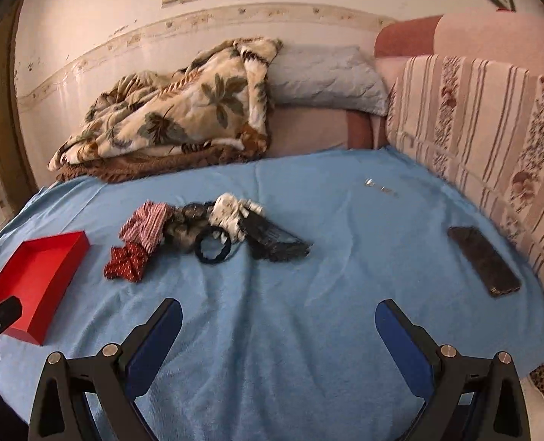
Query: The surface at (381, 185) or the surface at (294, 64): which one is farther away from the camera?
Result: surface at (294, 64)
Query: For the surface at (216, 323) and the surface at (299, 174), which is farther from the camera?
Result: surface at (299, 174)
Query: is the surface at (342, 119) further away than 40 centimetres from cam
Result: yes
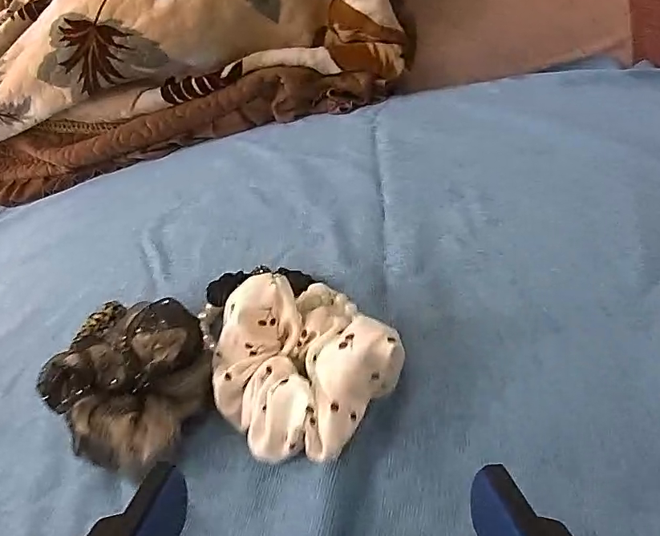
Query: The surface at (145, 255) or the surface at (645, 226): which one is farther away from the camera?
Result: surface at (145, 255)
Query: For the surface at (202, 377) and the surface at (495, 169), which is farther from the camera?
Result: surface at (495, 169)
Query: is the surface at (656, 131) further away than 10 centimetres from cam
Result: yes
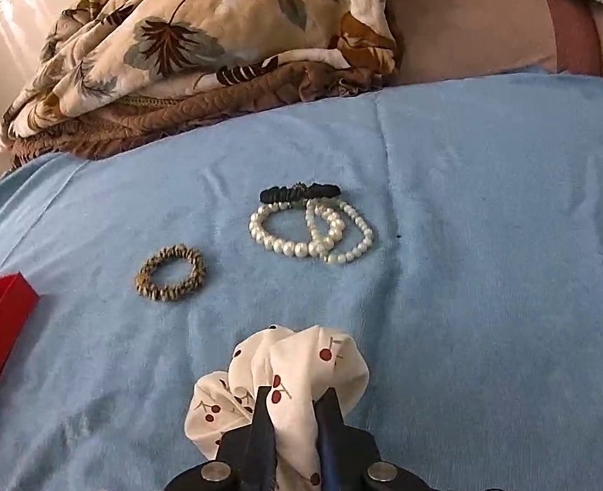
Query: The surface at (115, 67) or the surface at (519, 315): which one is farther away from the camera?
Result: surface at (115, 67)
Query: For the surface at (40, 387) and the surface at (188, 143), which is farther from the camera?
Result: surface at (188, 143)
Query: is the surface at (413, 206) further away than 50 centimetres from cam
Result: no
